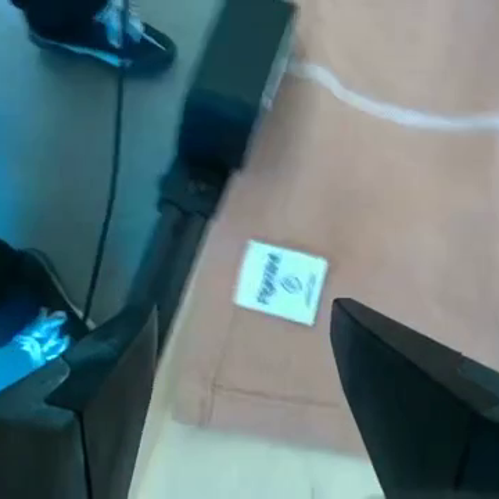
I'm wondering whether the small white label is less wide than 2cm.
nope
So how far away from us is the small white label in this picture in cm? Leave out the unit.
17.1
